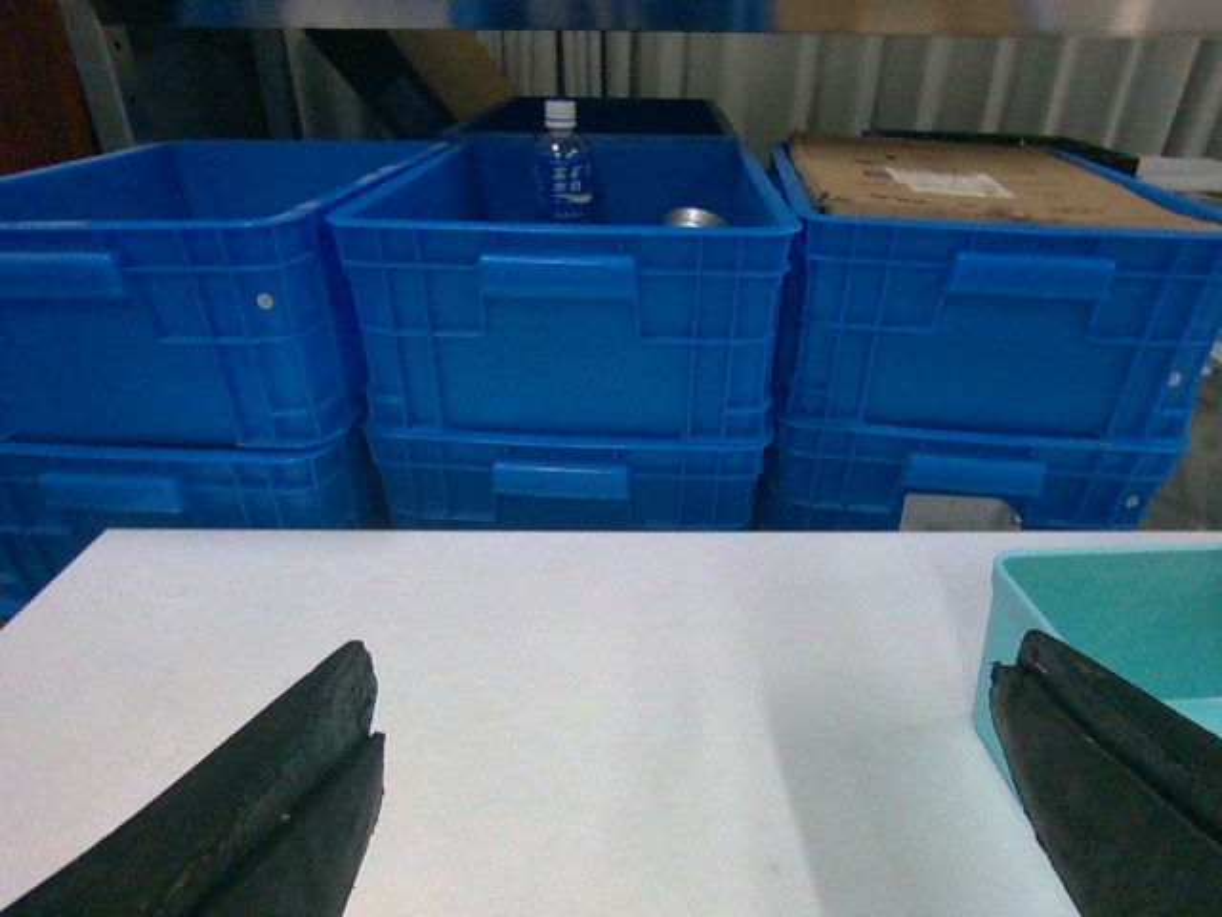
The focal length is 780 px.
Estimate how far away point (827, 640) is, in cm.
47.3
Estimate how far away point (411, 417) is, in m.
0.583
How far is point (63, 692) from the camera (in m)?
0.434
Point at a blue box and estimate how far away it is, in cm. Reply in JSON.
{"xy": [621, 325], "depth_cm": 53.5}
